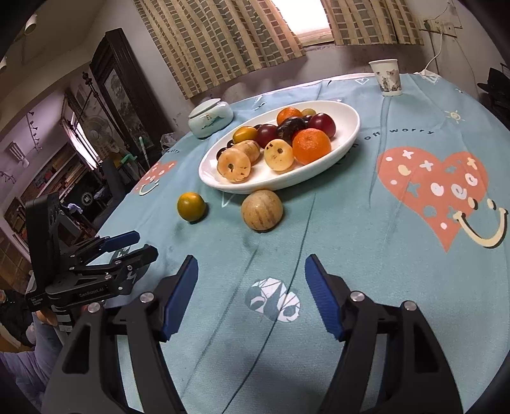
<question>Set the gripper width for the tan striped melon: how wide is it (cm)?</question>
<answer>4.0</answer>
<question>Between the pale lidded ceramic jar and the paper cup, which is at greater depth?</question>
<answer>pale lidded ceramic jar</answer>
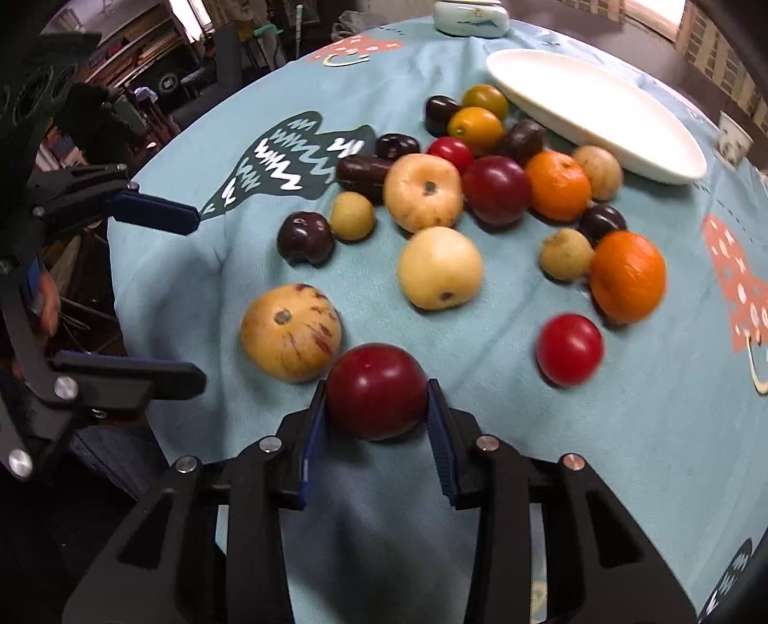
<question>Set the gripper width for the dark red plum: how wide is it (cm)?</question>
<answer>3.8</answer>
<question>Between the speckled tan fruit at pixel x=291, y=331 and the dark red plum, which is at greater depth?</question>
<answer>speckled tan fruit</answer>
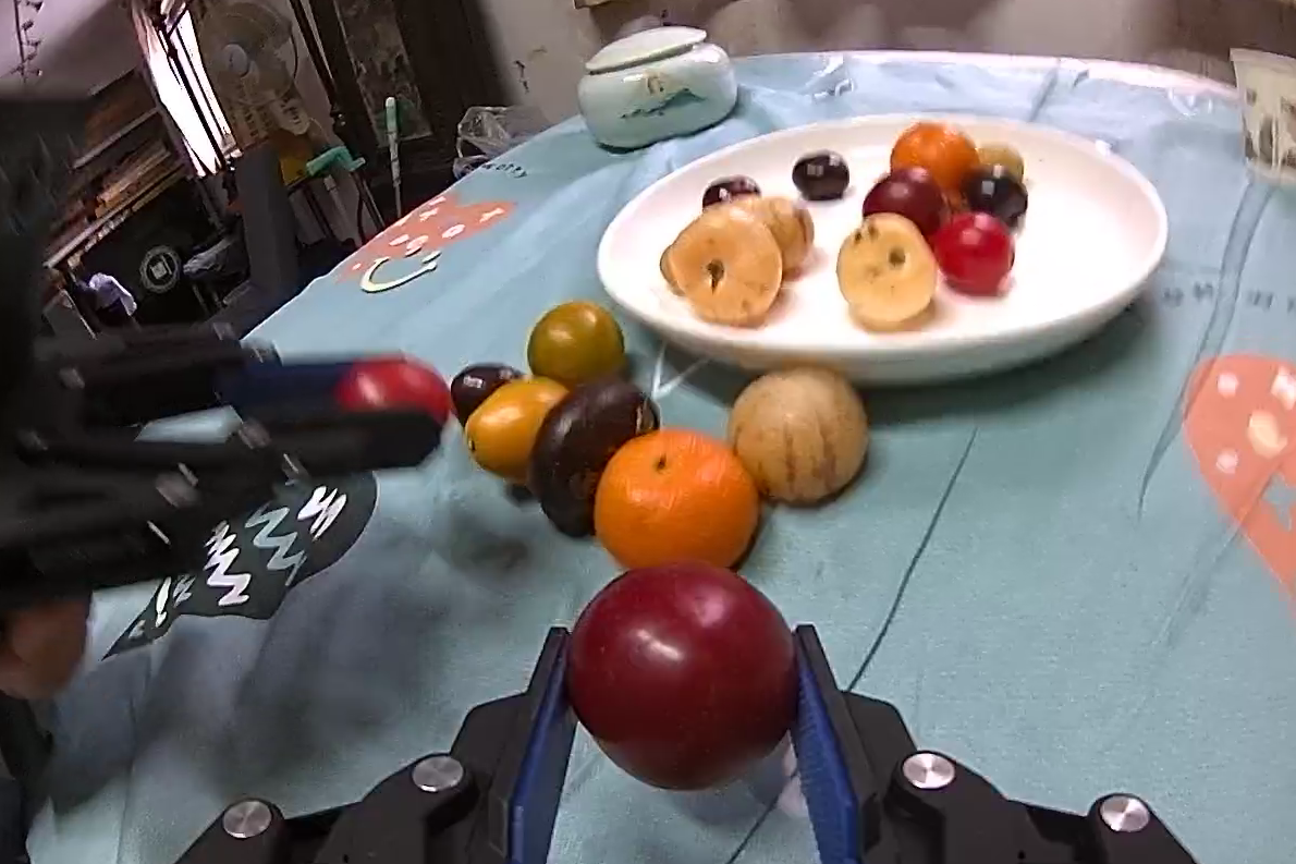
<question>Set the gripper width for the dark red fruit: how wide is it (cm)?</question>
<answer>3.6</answer>
